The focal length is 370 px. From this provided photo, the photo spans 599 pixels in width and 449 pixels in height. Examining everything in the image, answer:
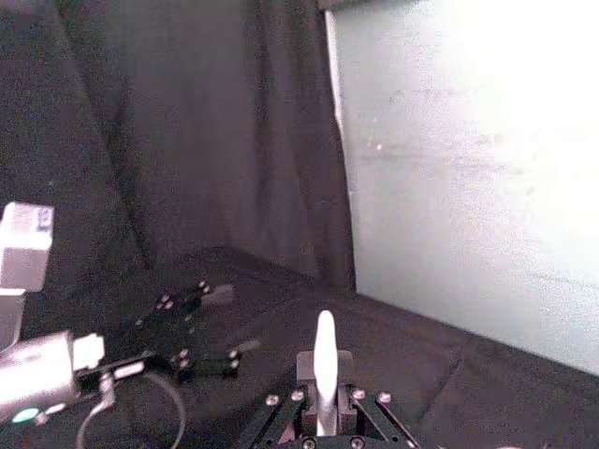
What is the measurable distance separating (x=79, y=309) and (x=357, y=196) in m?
0.63

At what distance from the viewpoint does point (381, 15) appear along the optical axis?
0.72 m

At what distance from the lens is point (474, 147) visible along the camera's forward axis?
67.6cm

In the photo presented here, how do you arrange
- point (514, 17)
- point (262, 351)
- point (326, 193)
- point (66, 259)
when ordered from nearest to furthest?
point (262, 351), point (514, 17), point (66, 259), point (326, 193)

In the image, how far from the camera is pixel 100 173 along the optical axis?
0.68m

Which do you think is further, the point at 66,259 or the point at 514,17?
the point at 66,259

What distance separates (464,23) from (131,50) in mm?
587

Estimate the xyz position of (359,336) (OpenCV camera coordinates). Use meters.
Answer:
(0.081, 0.147, 0.486)

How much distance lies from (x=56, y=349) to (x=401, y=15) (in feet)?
2.44

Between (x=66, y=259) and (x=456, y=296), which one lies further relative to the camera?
(x=456, y=296)

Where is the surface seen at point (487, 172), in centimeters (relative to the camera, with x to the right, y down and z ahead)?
(34.8, -9.7, 67.6)

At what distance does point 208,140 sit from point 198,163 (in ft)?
0.17

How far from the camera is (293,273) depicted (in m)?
0.68

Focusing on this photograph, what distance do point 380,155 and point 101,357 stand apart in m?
0.68

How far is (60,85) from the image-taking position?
608mm

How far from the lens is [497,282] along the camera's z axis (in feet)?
2.38

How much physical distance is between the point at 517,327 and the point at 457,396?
442 millimetres

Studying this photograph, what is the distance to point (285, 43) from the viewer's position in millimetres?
778

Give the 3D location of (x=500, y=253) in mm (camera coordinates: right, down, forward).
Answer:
(388, 56, 705)

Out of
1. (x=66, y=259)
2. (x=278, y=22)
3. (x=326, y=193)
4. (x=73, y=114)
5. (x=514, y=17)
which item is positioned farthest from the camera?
(x=326, y=193)

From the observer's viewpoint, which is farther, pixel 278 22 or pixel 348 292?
pixel 278 22

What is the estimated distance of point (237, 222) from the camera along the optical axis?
0.86 m

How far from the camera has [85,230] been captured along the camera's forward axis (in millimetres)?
686
